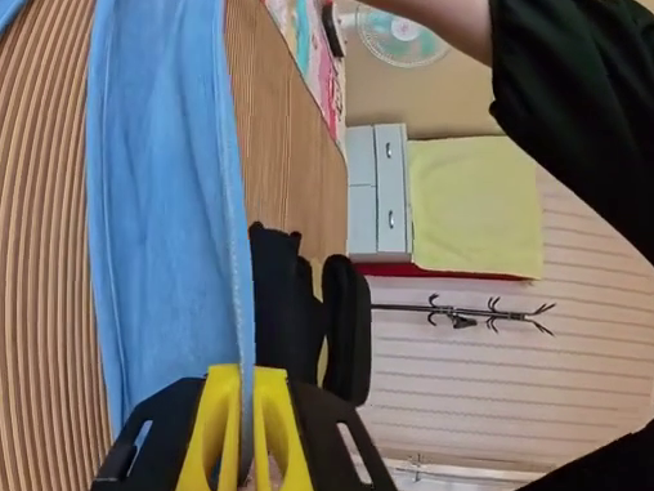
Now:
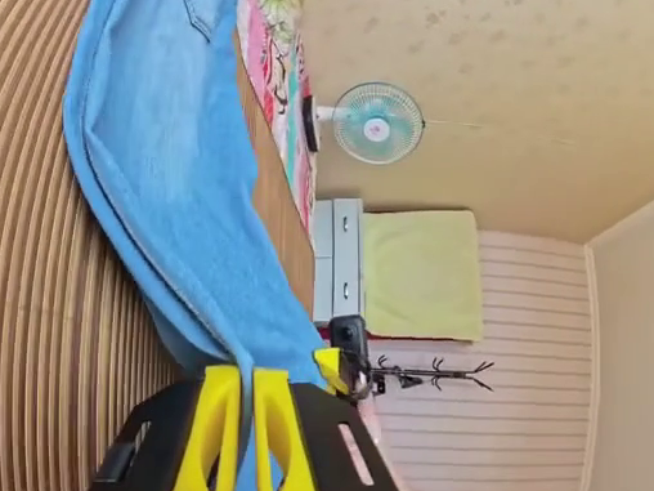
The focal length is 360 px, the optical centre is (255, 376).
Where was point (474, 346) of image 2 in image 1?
[534, 285]
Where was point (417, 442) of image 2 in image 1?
[471, 392]
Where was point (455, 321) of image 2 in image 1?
[512, 257]
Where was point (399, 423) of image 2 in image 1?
[452, 370]
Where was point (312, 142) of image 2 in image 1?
[335, 46]
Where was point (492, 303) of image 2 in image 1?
[553, 240]
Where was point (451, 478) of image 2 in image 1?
[506, 432]
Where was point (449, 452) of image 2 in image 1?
[506, 403]
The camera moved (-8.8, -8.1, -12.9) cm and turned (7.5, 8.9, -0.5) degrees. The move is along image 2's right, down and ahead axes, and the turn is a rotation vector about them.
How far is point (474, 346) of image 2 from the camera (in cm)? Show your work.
Match in image 1: (534, 285)
Lens distortion: too large to triangulate
Estimated depth ~ 244.8 cm
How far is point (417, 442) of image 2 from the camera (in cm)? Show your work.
Match in image 1: (471, 392)
Lens distortion: too large to triangulate
Estimated depth ~ 258.4 cm
